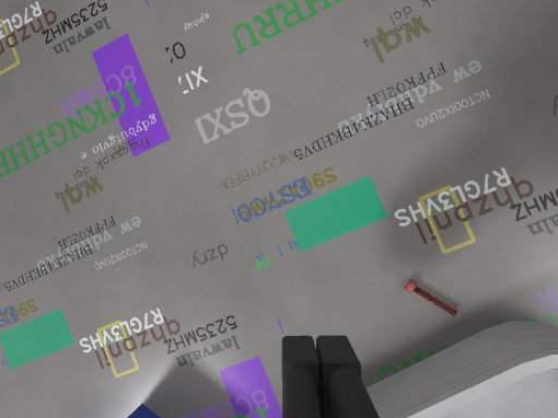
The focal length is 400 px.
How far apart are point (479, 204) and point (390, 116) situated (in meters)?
0.054

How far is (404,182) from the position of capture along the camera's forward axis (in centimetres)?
17.7

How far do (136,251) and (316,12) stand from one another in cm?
14.4

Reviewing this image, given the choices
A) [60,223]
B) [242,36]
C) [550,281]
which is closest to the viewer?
[550,281]

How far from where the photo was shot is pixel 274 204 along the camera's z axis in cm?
18.8

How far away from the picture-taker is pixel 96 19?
8.00 inches

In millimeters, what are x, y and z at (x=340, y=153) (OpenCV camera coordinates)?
(28, -25, 182)

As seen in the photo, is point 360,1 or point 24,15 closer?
point 360,1

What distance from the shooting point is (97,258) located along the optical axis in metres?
0.206

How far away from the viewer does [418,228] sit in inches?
6.93

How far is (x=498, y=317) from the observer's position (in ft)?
0.560

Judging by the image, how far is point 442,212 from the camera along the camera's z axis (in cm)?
17.4

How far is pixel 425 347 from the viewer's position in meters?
0.177

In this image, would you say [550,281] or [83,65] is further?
[83,65]

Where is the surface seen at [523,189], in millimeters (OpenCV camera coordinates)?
(103, -8, 168)

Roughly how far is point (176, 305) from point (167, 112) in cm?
9.6
